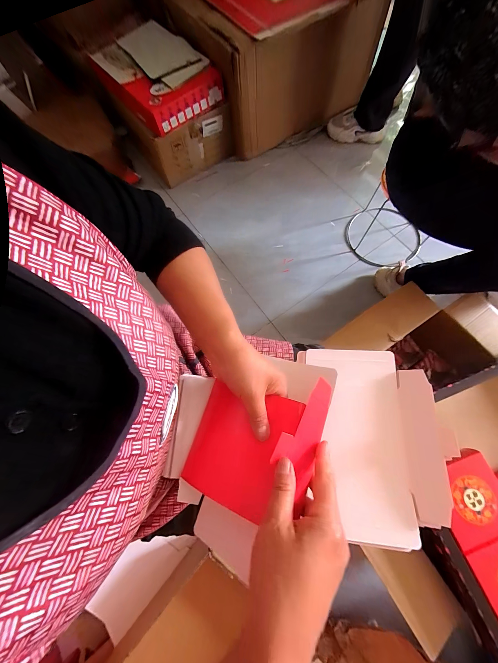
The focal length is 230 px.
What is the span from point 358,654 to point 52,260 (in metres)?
0.918

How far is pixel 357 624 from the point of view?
54.4 cm

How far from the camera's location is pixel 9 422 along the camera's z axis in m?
0.126

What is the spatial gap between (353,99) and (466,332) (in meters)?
1.359

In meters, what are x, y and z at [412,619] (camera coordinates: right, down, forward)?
(0.296, 0.521, 0.423)

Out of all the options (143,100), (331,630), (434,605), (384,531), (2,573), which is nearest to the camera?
(2,573)

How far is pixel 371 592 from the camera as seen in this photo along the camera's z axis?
58.7 centimetres

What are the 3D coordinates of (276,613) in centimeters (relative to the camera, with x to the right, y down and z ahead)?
(1.7, 17.8, 14.8)

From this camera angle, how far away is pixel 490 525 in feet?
1.420

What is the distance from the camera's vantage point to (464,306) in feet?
1.994

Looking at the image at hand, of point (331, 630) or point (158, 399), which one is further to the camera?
point (331, 630)

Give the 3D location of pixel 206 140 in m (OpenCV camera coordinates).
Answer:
(-0.185, -0.831, 1.018)

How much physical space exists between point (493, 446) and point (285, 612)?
2.057 feet

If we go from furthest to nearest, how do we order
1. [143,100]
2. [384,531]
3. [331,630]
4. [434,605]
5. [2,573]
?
[143,100], [331,630], [434,605], [384,531], [2,573]

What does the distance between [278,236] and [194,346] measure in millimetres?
738

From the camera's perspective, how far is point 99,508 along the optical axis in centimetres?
15.5

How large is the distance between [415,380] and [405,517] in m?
0.168

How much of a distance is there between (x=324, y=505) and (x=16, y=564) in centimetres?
19.4

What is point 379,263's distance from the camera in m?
0.903

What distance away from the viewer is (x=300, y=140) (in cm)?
118.4

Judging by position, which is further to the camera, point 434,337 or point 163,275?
point 434,337

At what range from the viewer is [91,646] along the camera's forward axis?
0.525 meters
